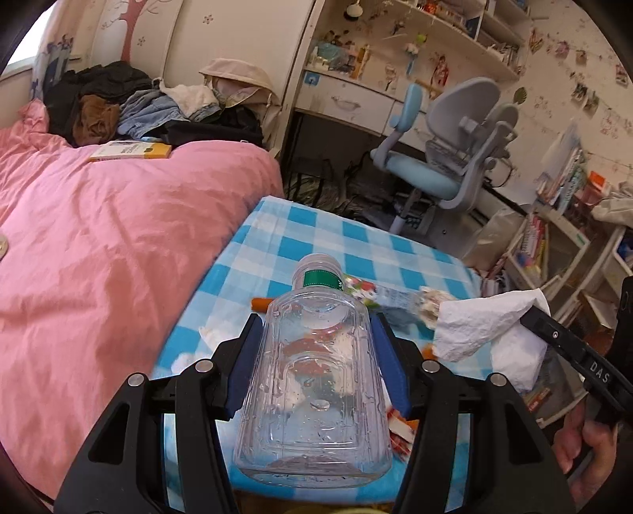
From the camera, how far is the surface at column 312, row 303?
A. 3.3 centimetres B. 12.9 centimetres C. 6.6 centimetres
B. 12.9 centimetres
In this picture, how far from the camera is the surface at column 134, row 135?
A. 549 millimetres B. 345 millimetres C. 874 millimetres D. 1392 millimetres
A. 549 millimetres
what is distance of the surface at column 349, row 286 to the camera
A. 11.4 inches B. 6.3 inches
A. 11.4 inches
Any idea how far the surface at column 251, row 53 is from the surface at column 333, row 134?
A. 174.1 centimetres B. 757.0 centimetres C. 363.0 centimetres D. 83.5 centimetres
D. 83.5 centimetres
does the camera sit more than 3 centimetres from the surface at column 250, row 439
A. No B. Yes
B. Yes
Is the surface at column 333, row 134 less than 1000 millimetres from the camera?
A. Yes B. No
B. No
